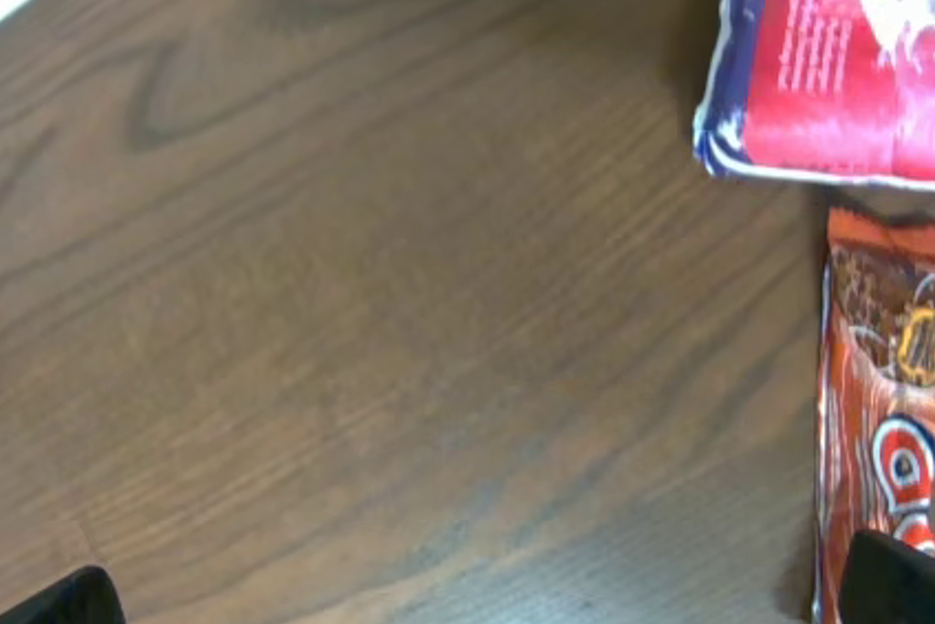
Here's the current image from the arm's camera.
### Determine whether a 0.4 m forward translation of the gripper leaves the fingertips short of the point level with the red candy bar. Answer yes or no.
No.

### In this view, is the red candy bar located to the left of the fingertips? Answer yes or no.
No.

